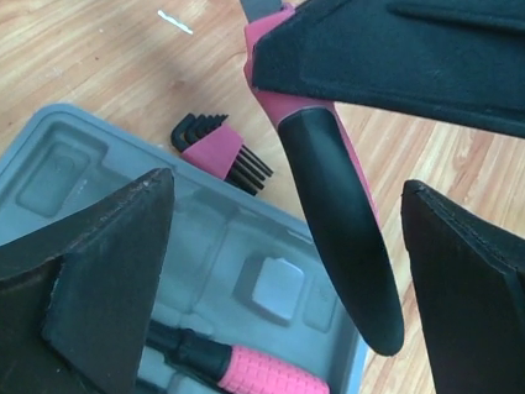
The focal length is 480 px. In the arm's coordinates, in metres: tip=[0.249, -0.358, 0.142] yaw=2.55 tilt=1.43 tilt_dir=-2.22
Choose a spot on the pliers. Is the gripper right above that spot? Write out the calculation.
Pliers: pixel (331, 182)
Going straight down, the gripper lands at: (285, 185)
Error right in the picture ≈ 0.003 m
Error up in the picture ≈ -0.009 m
Picture right, in the arm's axes = (cos(yaw), sin(yaw)) = (cos(2.55), sin(2.55)) = (-0.830, 0.558)
Picture up, in the arm's axes = (-sin(yaw), cos(yaw)) = (-0.558, -0.830)
Move = error right · picture right + error up · picture up = 0.003 · (-0.830, 0.558) + (-0.009) · (-0.558, -0.830) = (0.003, 0.009) m
Target = tip + move = (0.249, -0.358) + (0.003, 0.009) = (0.252, -0.349) m
Distance to move = √(0.003² + 0.009²) = 0.009 m
Lined up (within 0.02 m)? 0.009 < 0.02, so yes
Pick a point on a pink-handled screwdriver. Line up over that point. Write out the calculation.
Pink-handled screwdriver: pixel (264, 381)
Going straight down, the gripper lands at: (285, 185)
Error right in the picture ≈ 0.036 m, ignoring height (the point only appears left of the landing spot because of the viewpoint)
Error up in the picture ≈ -0.048 m
Picture right, in the arm's axes = (cos(yaw), sin(yaw)) = (cos(2.55), sin(2.55)) = (-0.830, 0.558)
Picture up, in the arm's axes = (-sin(yaw), cos(yaw)) = (-0.558, -0.830)
Move = error right · picture right + error up · picture up = 0.036 · (-0.830, 0.558) + (-0.048) · (-0.558, -0.830) = (-0.003, 0.060) m
Target = tip + move = (0.249, -0.358) + (-0.003, 0.060) = (0.246, -0.298) m
Distance to move = √((-0.003)² + 0.060²) = 0.060 m
Lined up to begin with (within 0.02 m)? 0.060 ≥ 0.02, so no
